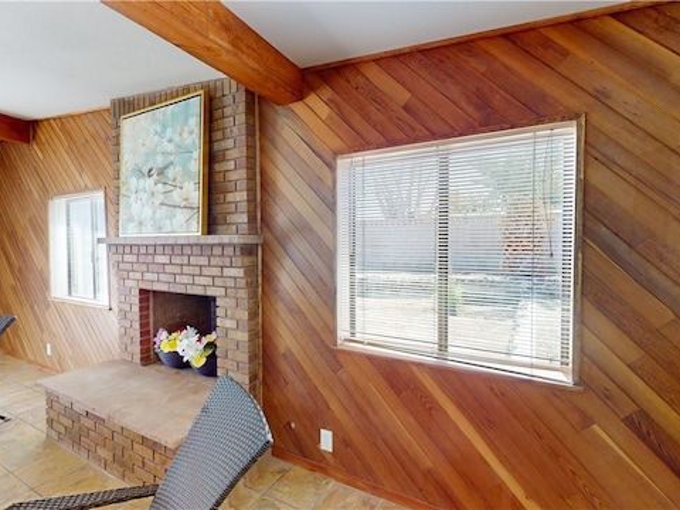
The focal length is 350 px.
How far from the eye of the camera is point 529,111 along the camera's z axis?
5.55ft

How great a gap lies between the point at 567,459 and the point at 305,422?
146 centimetres

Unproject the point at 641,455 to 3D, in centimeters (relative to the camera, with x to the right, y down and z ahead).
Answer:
(133, 89, 155)

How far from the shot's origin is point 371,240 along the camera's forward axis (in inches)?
82.9

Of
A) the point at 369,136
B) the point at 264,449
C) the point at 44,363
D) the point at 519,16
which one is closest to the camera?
the point at 264,449

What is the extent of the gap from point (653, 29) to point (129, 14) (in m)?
2.13

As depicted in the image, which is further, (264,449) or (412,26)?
(412,26)

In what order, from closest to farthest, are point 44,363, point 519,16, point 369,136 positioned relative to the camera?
point 519,16 < point 369,136 < point 44,363

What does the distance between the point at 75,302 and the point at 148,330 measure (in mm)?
1337

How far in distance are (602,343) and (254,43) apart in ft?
7.36

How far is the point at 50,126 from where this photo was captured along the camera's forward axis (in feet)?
12.0

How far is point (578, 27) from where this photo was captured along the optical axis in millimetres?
1621

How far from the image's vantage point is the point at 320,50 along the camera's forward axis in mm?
1994

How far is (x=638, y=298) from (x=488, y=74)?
4.13ft

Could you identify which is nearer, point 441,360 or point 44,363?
point 441,360

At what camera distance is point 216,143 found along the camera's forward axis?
8.01 feet

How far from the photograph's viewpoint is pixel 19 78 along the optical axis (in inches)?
102

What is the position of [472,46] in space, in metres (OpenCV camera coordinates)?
(0.68, -1.08, 1.81)

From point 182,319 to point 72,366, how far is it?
158 cm

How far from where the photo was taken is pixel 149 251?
108 inches

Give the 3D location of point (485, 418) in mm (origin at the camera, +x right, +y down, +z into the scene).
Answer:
(750, 846, 1814)

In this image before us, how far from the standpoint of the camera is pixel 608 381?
159 cm

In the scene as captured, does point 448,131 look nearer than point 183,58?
Yes
